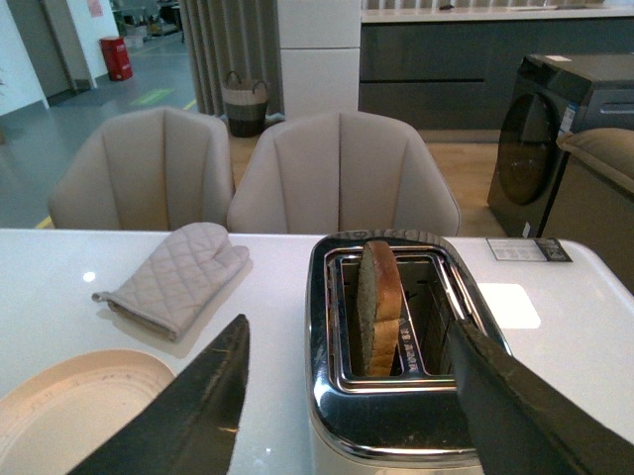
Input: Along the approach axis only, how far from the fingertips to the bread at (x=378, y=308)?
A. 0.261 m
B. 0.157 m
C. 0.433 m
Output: B.
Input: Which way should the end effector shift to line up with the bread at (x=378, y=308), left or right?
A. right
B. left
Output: A.
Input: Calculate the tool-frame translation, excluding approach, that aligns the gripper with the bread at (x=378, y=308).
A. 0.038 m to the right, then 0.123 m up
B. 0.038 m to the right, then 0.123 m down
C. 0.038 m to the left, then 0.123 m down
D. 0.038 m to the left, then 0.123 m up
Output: B.
